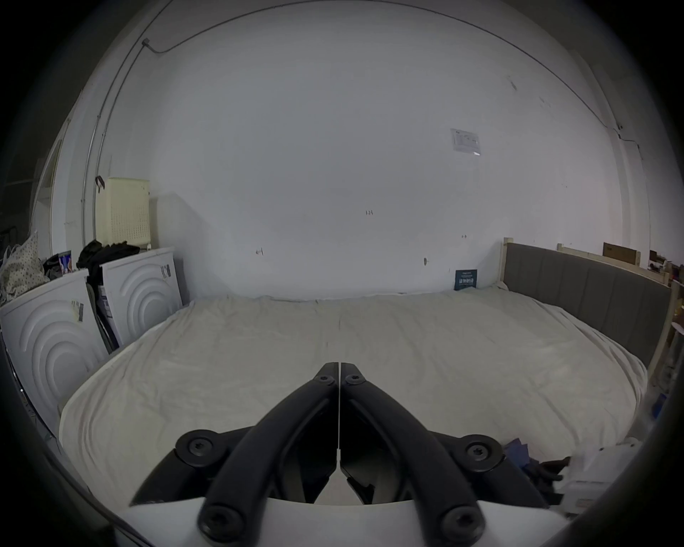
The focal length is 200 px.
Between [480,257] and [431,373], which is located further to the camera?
[480,257]

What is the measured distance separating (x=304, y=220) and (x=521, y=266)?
4.315 ft

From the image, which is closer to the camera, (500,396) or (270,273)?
(500,396)

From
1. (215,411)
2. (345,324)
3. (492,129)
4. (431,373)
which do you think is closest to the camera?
(215,411)

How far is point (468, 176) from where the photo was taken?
40.58 inches

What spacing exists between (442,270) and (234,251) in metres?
1.291

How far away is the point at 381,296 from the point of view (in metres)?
1.091

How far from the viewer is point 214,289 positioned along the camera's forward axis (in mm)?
1185

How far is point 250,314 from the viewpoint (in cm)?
85.2

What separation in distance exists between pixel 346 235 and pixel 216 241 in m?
0.812

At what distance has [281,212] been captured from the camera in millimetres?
1083

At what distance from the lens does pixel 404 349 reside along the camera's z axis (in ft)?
1.925

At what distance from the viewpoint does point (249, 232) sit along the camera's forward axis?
1.107m

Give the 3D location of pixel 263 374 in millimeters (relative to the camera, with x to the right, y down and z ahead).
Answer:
(-211, 270, 478)

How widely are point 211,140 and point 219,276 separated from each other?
36.27 inches

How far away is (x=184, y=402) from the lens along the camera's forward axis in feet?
1.075

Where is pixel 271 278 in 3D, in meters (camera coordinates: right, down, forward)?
(-0.426, 0.024, 1.169)

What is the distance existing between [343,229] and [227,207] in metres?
0.724

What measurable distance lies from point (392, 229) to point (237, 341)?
0.947m

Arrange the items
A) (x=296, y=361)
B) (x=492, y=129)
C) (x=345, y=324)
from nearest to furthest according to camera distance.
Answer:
(x=296, y=361) → (x=345, y=324) → (x=492, y=129)

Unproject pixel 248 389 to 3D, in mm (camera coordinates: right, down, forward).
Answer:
(-233, 286, 418)

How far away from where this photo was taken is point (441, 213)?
42.86 inches

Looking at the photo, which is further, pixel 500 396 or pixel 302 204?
pixel 302 204
